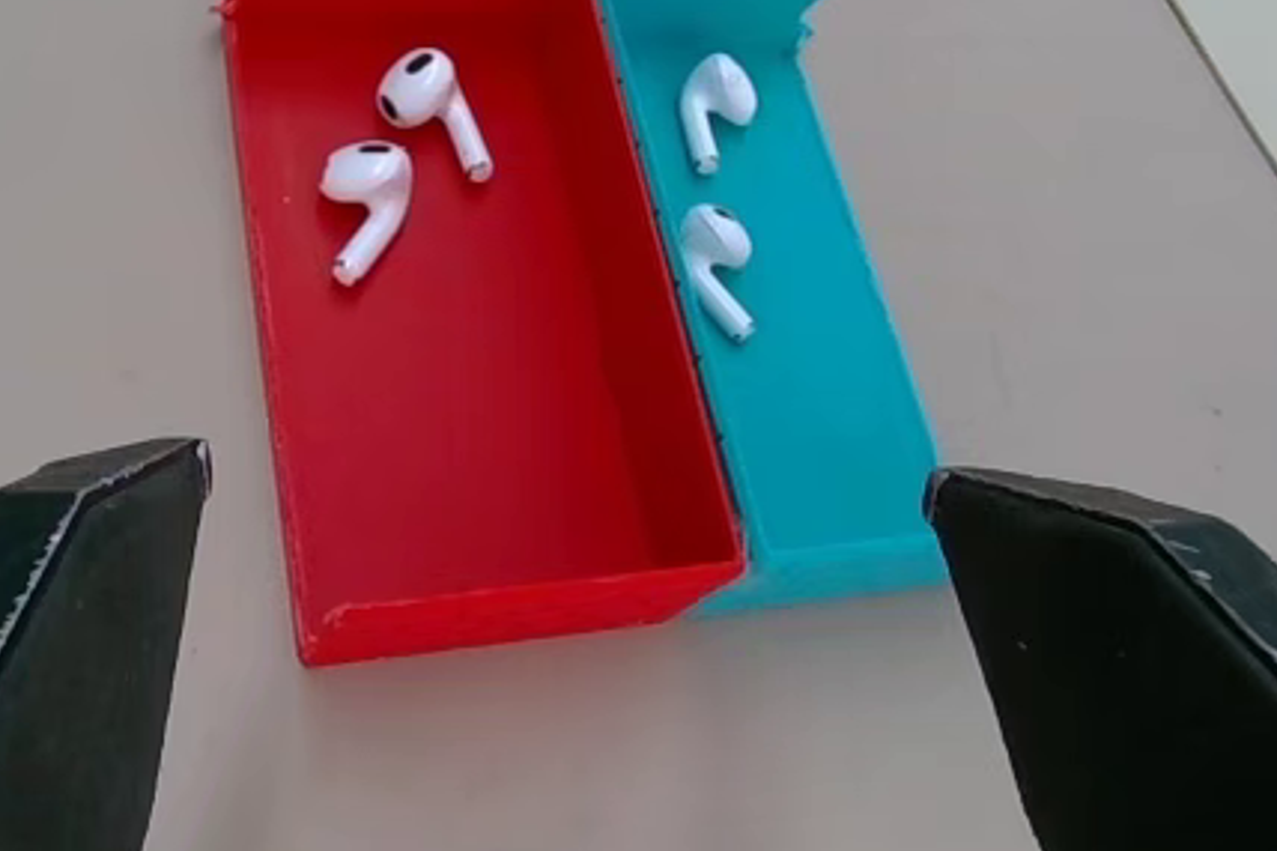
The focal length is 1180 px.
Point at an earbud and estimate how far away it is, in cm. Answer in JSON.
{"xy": [723, 91], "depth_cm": 29.0}
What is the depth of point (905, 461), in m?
0.270
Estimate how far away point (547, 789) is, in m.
0.212
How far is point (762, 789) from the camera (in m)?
0.223
